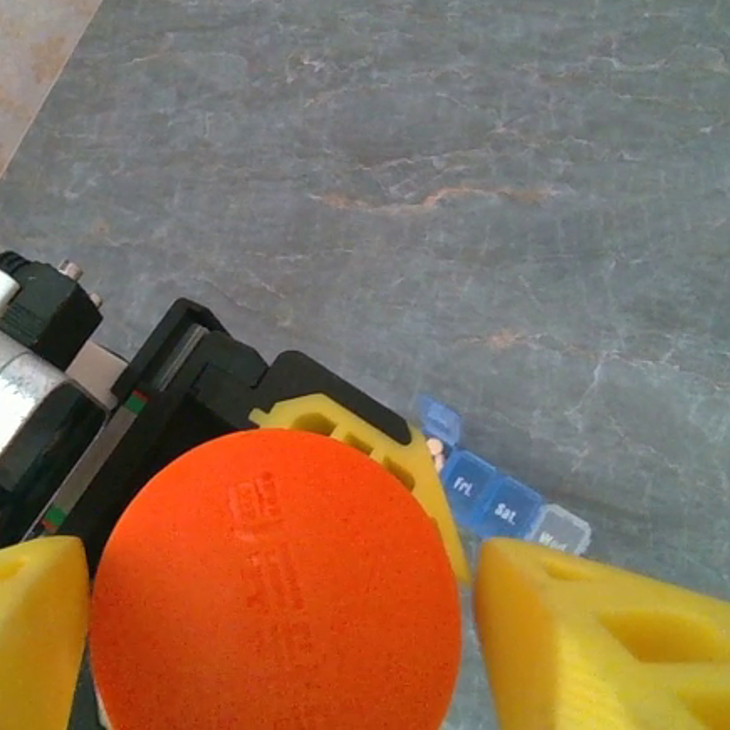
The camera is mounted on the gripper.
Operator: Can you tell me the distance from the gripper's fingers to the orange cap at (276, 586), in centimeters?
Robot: 0.9cm.
